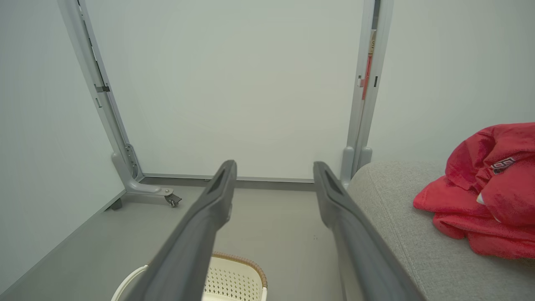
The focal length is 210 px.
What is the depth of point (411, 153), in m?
0.763
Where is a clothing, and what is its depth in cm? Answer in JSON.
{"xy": [489, 177], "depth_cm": 25.4}
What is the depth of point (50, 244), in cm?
58.6
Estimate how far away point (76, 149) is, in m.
0.662
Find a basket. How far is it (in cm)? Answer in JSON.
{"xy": [236, 281], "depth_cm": 49.1}
